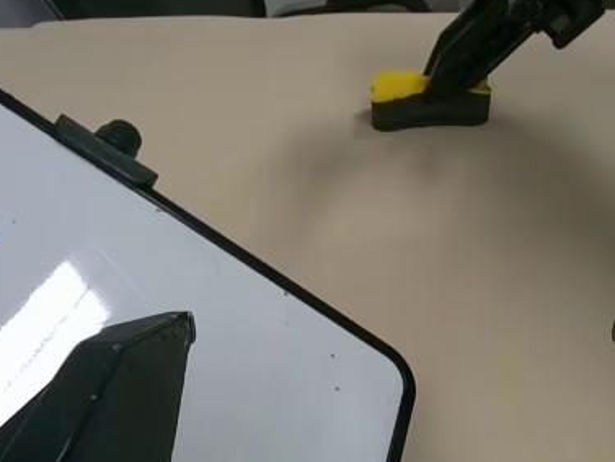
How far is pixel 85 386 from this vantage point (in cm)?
7.0

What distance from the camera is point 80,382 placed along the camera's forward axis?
0.071 m

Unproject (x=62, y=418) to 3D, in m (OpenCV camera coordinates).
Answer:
(-0.025, 0.019, 0.066)

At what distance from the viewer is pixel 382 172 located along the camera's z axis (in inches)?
15.50

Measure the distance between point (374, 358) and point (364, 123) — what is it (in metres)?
0.236

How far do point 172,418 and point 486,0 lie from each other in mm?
311

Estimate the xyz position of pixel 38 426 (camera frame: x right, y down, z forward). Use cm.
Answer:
(-2.7, 2.0, 6.5)

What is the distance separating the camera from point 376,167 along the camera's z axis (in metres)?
0.400

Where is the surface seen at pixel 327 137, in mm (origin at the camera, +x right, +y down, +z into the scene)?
(14, -62, 436)

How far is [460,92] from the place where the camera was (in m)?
0.389

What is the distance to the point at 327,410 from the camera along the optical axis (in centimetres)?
22.0

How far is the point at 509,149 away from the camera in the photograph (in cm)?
38.9

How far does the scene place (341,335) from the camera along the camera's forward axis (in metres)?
0.243

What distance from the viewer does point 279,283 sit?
243 millimetres
